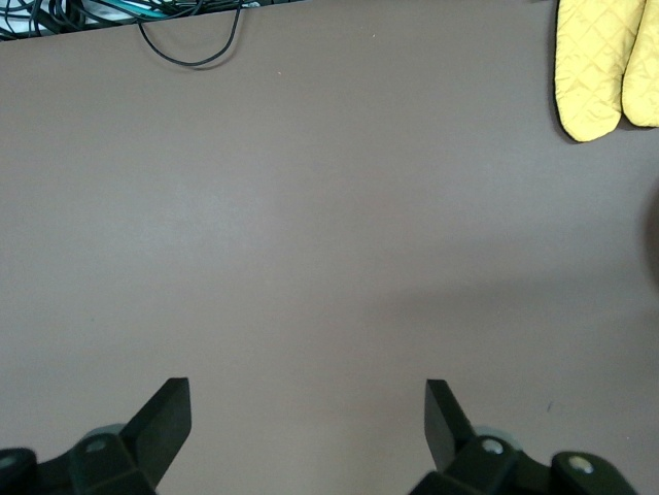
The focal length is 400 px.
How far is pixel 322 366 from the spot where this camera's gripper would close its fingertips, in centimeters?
49.1

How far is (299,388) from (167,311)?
0.800 ft

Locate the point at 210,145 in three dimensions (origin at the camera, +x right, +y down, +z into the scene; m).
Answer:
(-0.190, -0.165, 0.620)

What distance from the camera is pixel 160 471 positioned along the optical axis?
128 mm

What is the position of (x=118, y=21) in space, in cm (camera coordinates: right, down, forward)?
(-32.8, -35.4, 60.7)

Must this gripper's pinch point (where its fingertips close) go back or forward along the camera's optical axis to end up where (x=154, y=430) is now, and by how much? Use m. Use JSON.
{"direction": "back", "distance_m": 0.041}

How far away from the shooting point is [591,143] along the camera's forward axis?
61.8 cm

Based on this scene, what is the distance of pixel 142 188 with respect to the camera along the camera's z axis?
624 mm

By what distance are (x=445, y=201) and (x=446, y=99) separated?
0.516 ft

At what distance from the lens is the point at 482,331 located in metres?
0.637

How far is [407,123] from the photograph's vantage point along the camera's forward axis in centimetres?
61.7

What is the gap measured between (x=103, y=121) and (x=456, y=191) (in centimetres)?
56.2

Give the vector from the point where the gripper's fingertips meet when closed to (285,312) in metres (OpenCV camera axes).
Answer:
(-0.064, 0.034, 0.471)

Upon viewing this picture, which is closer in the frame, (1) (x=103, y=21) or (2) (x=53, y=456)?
(1) (x=103, y=21)

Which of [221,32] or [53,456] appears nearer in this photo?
[221,32]

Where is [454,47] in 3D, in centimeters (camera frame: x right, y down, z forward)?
(18.7, -31.4, 61.0)

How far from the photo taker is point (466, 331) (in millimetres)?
637

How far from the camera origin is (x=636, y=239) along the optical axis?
628 millimetres

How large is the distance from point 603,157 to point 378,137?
356 mm

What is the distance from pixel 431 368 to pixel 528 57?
1.670ft

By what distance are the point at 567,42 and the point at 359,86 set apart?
1.043 ft

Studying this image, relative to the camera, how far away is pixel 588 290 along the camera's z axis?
2.076 ft

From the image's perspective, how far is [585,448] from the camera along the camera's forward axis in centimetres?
64.8

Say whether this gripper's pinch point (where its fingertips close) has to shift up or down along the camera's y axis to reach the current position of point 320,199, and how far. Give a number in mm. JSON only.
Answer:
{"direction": "up", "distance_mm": 144}
